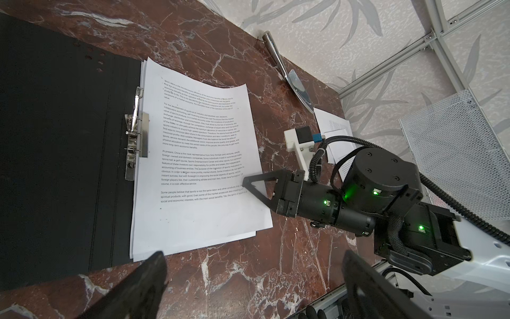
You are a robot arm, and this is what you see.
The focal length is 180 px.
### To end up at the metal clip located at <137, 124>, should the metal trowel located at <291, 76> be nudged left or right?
left

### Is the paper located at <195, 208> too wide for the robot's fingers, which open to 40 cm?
No

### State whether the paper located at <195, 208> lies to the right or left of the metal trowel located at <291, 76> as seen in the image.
left

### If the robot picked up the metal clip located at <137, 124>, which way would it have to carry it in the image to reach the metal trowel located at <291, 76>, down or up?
up

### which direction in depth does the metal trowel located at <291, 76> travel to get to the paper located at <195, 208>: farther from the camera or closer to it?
closer

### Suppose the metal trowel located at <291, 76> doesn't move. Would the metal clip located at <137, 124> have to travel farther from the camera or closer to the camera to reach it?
farther

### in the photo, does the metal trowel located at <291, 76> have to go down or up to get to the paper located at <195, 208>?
down

